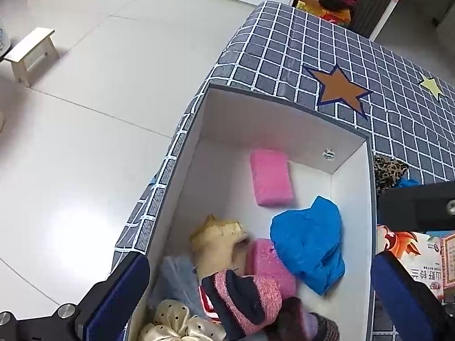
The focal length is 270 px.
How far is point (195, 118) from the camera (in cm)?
24.9
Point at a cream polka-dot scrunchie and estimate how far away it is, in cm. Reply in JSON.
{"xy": [176, 338], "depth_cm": 16.8}
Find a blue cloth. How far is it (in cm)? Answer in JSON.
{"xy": [305, 237], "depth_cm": 26.6}
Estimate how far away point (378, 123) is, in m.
0.47
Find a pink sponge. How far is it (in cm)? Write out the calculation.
Location: (269, 177)
Edge pixels: (267, 150), (275, 205)
Span in pixels = sqrt((275 - 267)**2 + (205 - 150)**2) = 56 px
Actual span ~ 7.2 cm
Distance from the camera = focal length * actual span / span in pixels = 270 * 7.2 / 56 = 34.7 cm
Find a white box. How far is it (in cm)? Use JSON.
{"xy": [234, 122], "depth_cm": 31.9}
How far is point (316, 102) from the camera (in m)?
0.45
